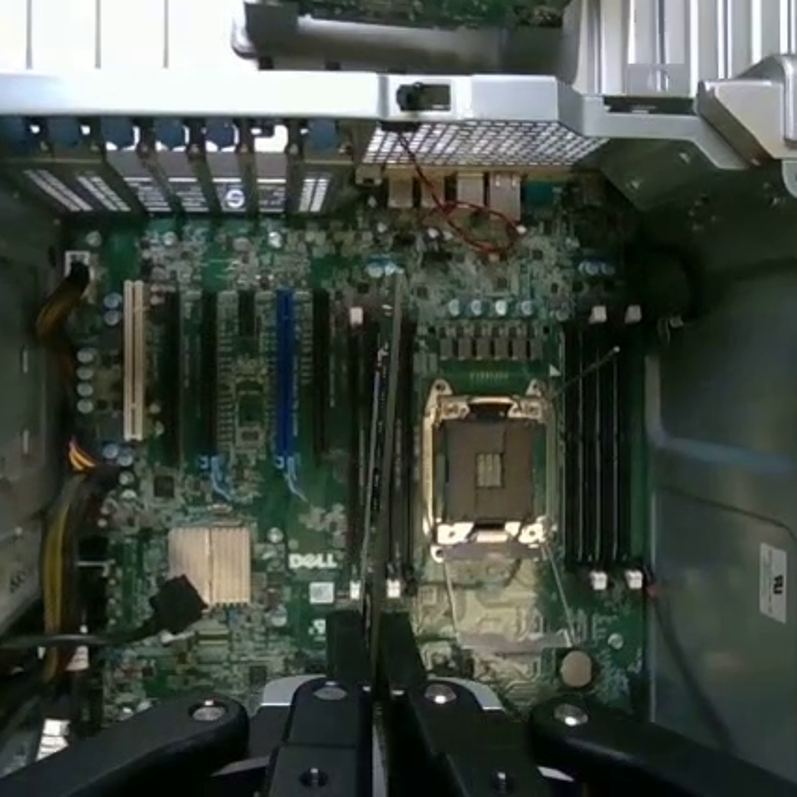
How wide is the CPU socket, so I know how far to open the claw, in mm? A rough figure will do. Answer: 66 mm.
